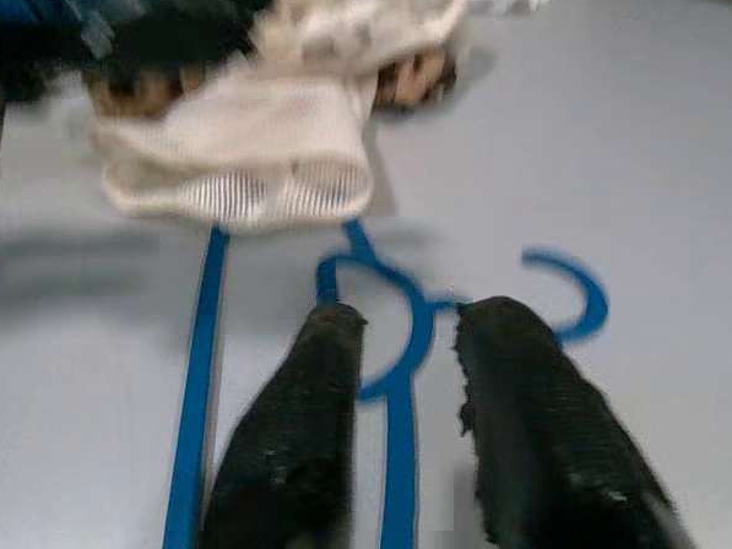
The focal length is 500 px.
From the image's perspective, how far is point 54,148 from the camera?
299mm

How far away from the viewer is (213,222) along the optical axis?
232 millimetres

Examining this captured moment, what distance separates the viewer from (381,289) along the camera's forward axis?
0.647ft

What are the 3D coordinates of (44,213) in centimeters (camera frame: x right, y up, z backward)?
(-16.3, 3.1, -24.8)

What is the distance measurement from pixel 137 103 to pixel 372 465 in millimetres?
272

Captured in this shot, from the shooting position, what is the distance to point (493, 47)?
40.3 centimetres

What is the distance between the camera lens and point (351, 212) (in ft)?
0.742

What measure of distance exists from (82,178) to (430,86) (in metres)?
0.217

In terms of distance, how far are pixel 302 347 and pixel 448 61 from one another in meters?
0.295

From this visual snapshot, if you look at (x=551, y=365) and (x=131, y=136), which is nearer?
(x=551, y=365)

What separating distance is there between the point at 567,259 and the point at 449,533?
0.413ft

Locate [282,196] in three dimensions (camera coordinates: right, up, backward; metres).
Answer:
(-0.038, 0.036, -0.224)

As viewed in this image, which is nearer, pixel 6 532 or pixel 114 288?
pixel 6 532

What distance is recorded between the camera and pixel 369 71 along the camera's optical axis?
303 millimetres

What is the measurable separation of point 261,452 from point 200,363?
0.399 ft

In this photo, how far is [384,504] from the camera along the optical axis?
0.135 m

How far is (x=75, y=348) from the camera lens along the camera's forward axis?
0.183 metres

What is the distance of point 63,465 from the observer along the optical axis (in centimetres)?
15.0

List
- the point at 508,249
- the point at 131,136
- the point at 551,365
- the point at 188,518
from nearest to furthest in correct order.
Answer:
the point at 551,365, the point at 188,518, the point at 508,249, the point at 131,136

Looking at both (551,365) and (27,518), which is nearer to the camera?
(551,365)

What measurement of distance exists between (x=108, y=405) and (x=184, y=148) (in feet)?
0.449

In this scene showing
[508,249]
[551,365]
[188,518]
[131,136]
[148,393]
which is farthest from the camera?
[131,136]

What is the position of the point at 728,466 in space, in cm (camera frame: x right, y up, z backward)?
(10.4, -5.5, -13.7)
